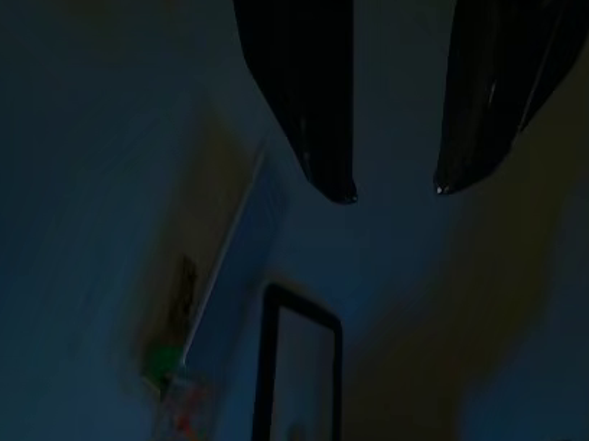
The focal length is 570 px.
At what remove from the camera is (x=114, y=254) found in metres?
0.236

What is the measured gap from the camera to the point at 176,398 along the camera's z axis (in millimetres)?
233

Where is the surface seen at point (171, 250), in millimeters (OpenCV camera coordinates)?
(-52, 13, 248)

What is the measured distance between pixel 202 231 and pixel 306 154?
172 mm

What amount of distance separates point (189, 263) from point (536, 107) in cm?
19.0

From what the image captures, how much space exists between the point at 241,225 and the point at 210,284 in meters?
0.032

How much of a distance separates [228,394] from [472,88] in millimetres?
194

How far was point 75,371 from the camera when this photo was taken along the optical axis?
8.58 inches

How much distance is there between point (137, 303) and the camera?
236 mm

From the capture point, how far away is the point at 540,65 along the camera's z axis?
76 millimetres

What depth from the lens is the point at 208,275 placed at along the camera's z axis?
0.834 feet

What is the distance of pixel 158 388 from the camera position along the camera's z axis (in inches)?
9.09

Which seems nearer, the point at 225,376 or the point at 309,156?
the point at 309,156

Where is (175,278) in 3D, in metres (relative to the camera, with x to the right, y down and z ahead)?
(-0.050, 0.025, 0.246)

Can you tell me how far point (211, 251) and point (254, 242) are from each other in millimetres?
22

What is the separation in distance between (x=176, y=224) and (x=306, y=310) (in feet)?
0.234

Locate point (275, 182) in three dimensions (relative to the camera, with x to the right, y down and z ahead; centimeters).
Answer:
(-0.9, -1.8, 28.2)

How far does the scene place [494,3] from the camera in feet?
0.233

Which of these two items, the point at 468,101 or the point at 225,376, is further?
the point at 225,376

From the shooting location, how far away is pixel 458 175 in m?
0.097
